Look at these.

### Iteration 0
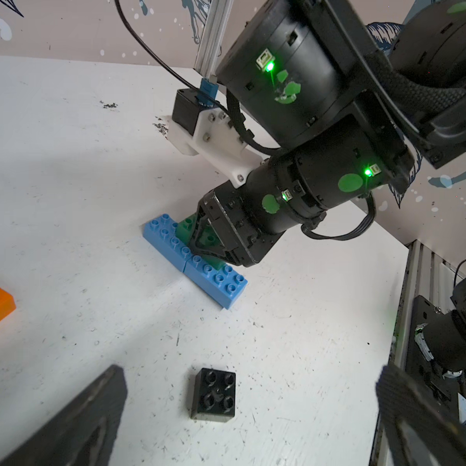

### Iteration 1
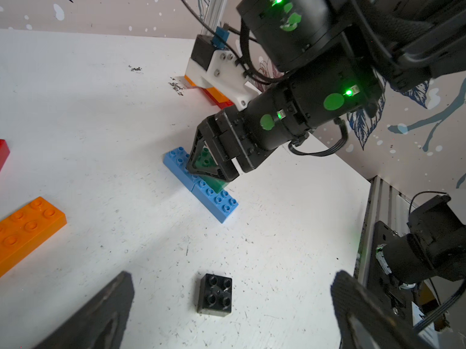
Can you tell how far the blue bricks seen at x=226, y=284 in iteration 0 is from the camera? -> Approx. 28.8 cm
